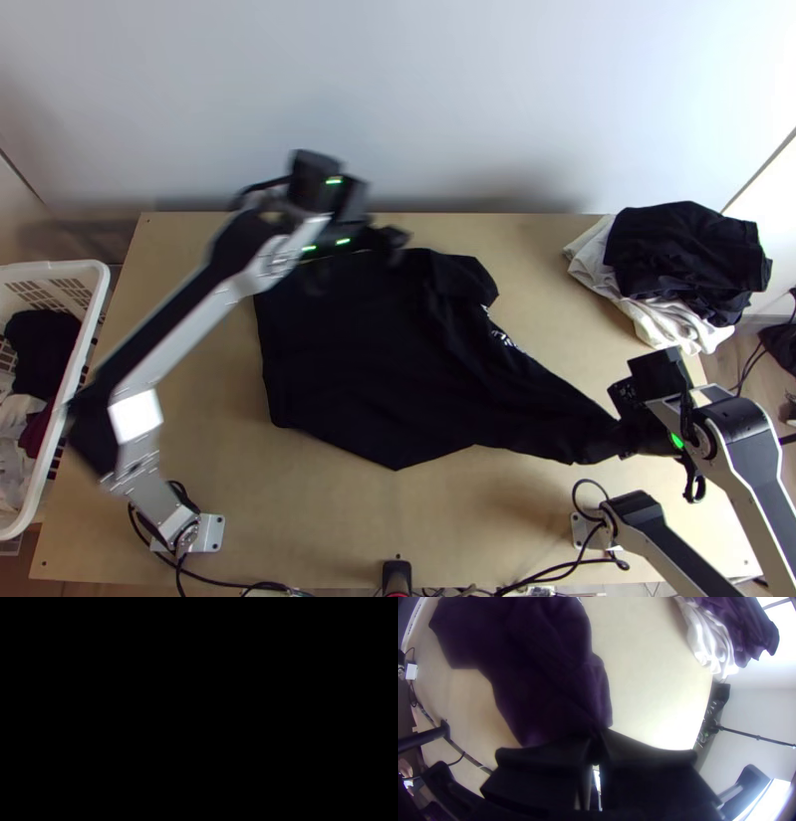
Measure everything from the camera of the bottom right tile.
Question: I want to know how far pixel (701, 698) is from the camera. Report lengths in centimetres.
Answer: 27.5 cm

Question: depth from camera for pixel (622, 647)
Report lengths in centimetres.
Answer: 24.8 cm

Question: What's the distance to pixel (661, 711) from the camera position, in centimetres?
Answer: 26.0 cm

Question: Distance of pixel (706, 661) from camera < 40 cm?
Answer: Yep

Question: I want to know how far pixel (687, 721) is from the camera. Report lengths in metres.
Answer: 0.271 m

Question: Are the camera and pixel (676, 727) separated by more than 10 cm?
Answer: Yep

